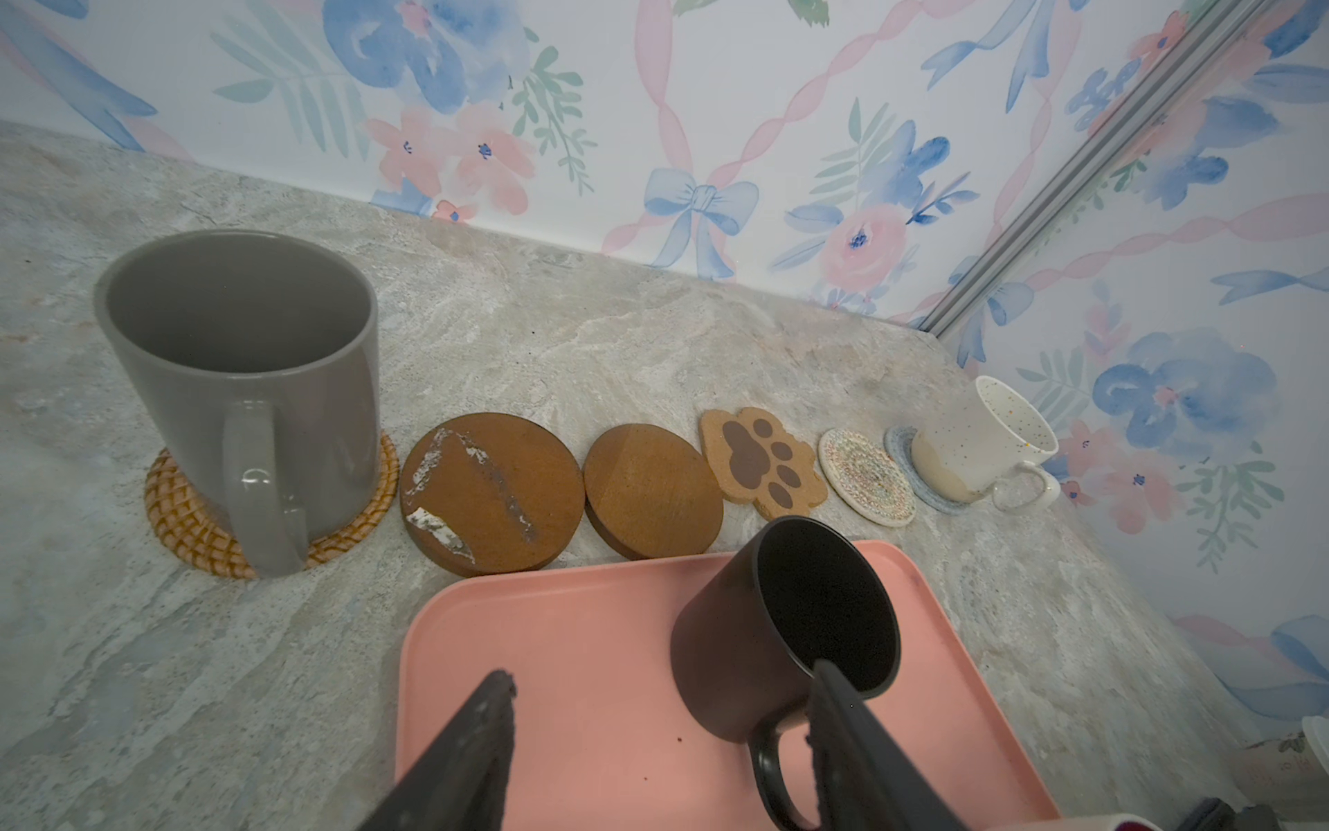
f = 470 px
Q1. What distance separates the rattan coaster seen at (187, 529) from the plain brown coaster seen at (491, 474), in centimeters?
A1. about 14.0 centimeters

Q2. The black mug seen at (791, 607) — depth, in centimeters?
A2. about 27.8 centimeters

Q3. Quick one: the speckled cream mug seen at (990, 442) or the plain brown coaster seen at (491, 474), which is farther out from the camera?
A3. the speckled cream mug

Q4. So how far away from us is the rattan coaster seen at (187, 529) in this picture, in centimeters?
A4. about 22.0 centimeters

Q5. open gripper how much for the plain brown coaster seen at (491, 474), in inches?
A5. about 4.2 inches

